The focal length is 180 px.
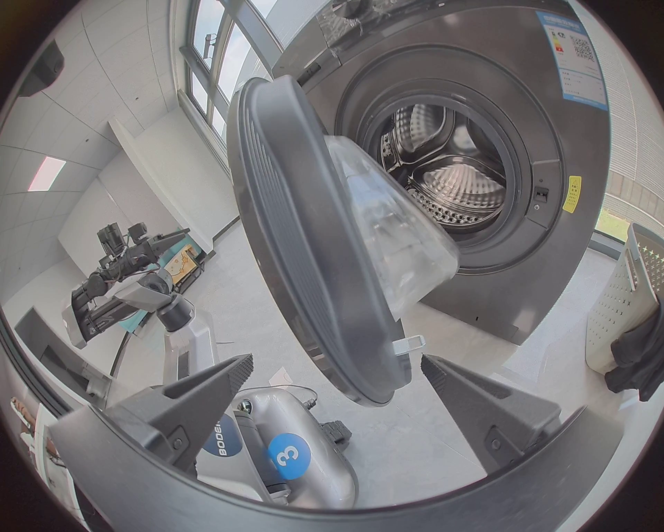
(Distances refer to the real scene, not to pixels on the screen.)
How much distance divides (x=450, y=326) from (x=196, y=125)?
4.320m

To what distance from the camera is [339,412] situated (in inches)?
18.63

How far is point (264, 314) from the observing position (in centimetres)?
98.1

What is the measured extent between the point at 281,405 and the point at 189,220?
3.168 meters

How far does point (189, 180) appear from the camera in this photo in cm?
255.9

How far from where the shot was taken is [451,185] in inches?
18.86

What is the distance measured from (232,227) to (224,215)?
29.0 centimetres

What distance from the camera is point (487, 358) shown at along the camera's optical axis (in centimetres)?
38.4

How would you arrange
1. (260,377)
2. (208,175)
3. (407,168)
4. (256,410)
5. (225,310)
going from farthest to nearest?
1. (208,175)
2. (225,310)
3. (260,377)
4. (407,168)
5. (256,410)

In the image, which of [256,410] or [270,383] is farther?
[270,383]

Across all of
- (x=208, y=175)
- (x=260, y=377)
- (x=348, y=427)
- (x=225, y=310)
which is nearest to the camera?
(x=348, y=427)

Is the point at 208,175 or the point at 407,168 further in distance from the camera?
the point at 208,175

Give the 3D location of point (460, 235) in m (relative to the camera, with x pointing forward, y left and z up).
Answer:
(0.347, -0.283, 0.069)

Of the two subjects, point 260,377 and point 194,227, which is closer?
point 260,377

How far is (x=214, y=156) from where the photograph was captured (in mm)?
2706

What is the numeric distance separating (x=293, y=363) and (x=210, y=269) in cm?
214.8

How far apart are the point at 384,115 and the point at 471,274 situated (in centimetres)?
36.7

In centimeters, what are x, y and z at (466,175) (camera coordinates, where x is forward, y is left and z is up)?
(43.5, -40.5, 27.6)

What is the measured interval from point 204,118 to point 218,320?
12.022ft

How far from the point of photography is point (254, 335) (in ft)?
2.929

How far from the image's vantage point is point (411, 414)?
38.6 cm

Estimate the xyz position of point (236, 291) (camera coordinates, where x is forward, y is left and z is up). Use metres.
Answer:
(1.345, 0.777, -0.202)

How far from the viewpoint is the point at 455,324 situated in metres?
0.501
